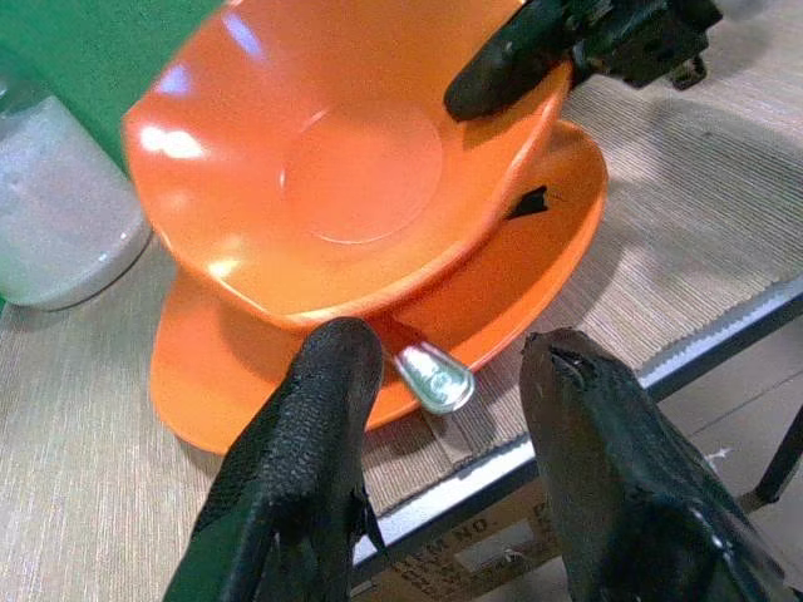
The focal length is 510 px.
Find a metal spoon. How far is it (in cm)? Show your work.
Location: (433, 376)
Opposite edges: (406, 385), (436, 346)
Size in the image = sqrt((436 - 406)**2 + (385 - 346)**2) = 49 px
Real size ~ 1.8 cm
Distance = focal length * real size / size in the image = 510 * 1.8 / 49 = 18.7 cm
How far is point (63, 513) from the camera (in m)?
0.219
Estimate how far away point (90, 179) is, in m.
0.309
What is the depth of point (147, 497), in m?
0.210
